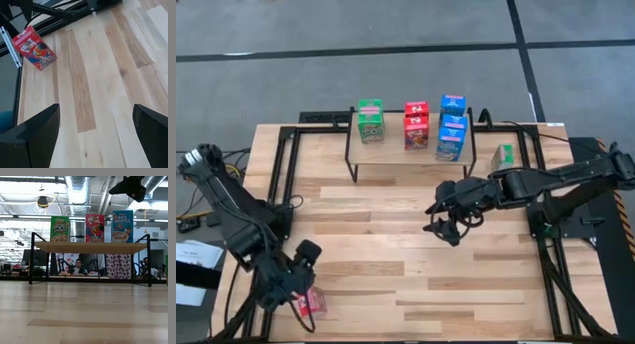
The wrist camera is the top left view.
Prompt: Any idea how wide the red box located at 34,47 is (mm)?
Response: 71

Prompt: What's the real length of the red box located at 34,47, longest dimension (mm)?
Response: 122

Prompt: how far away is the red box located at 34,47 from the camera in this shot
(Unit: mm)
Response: 438

